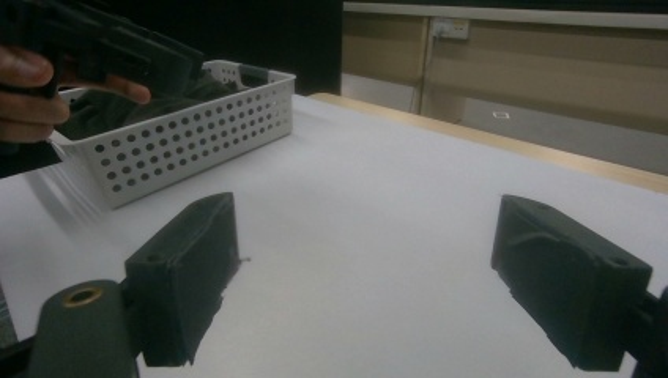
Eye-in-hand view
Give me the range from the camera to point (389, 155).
453 mm

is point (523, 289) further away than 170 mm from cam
No

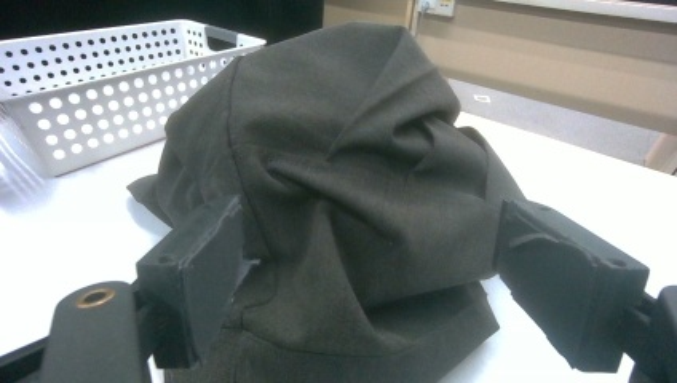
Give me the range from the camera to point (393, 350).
148 mm

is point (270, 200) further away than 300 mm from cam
No

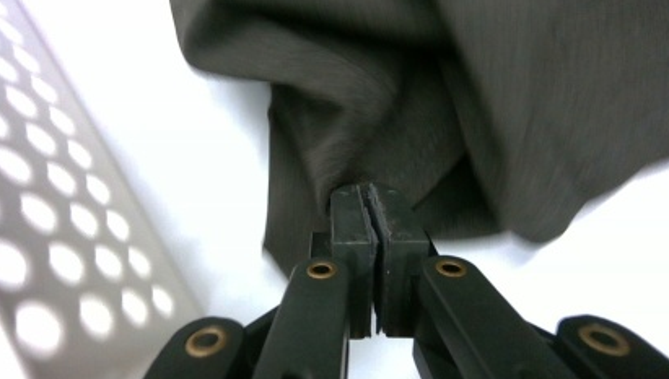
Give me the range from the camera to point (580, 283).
132 mm

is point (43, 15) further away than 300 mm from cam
No

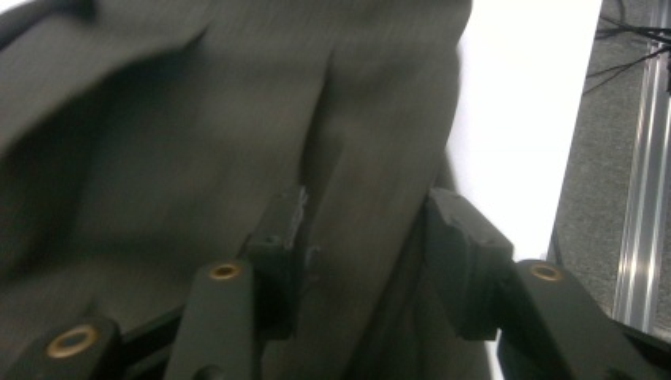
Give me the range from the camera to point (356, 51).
194 mm

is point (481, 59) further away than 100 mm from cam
Yes

